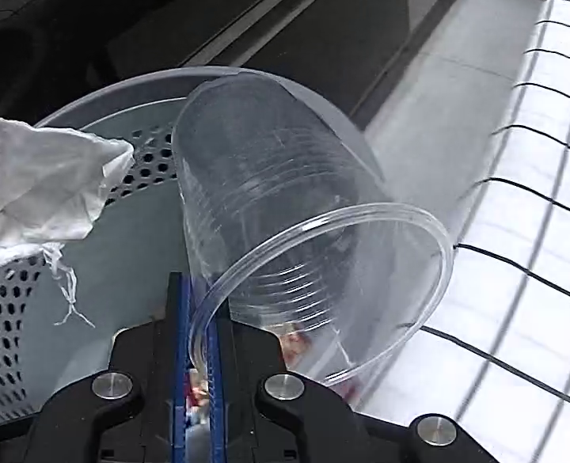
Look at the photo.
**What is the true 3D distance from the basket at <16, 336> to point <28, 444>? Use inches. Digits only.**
10.9

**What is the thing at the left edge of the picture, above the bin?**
It is a crumpled white piece of material with frayed threads hanging from it.

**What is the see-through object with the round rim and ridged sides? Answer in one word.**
Cup

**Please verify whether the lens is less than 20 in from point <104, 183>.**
Yes.

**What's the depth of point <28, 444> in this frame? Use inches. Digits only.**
2.5

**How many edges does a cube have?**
Twelve edges

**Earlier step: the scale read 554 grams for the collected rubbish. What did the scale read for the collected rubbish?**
554 grams

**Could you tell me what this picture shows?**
A black and blue gripper holds a clear plastic cup over a grey bin with holes in its sides, next to a white surface with a black grid pattern.

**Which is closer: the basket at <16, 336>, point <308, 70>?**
basket at <16, 336>

